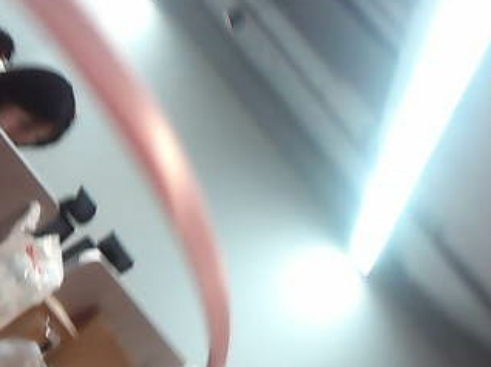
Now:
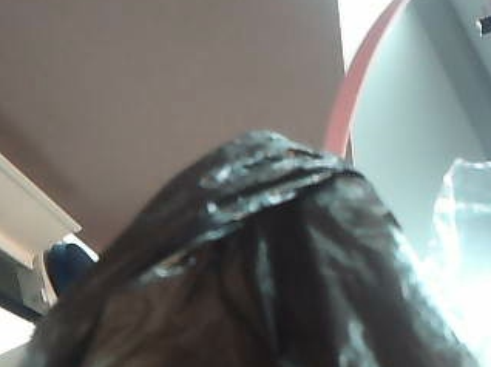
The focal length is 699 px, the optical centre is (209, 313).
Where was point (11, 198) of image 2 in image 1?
out of view
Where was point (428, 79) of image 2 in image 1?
[197, 72]
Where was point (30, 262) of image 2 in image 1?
out of view
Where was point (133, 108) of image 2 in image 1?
out of view
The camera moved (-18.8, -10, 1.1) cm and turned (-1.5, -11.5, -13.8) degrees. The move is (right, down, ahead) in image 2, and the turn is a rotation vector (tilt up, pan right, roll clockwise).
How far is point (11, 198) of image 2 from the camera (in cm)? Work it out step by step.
Match in image 1: out of view, so can't triangulate
Estimated depth ≈ 62.1 cm
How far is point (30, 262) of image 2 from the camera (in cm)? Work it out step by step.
Match in image 1: out of view, so can't triangulate
Estimated depth ≈ 70.0 cm
